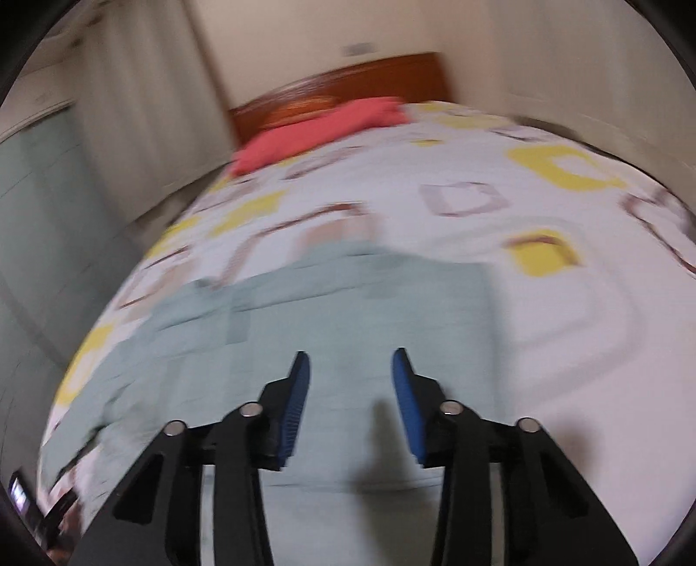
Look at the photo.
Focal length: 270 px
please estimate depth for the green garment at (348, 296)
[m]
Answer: 0.273 m
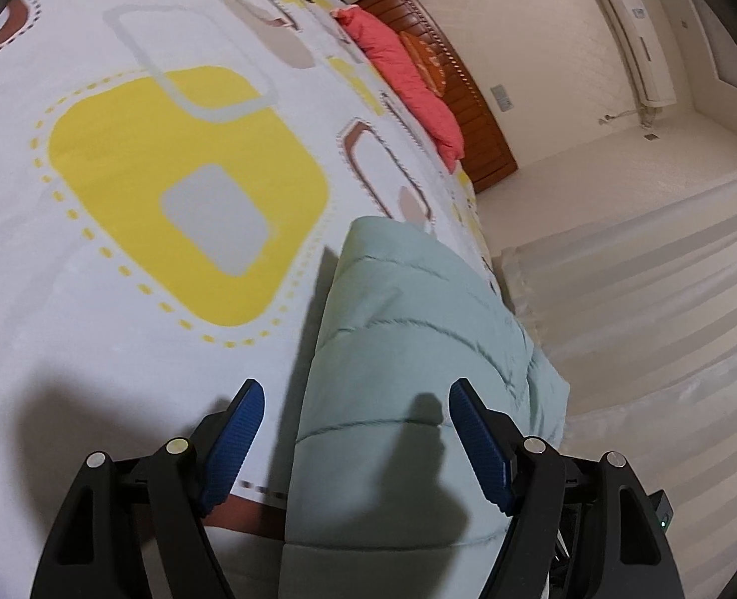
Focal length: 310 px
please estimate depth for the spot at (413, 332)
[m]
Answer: 0.147 m
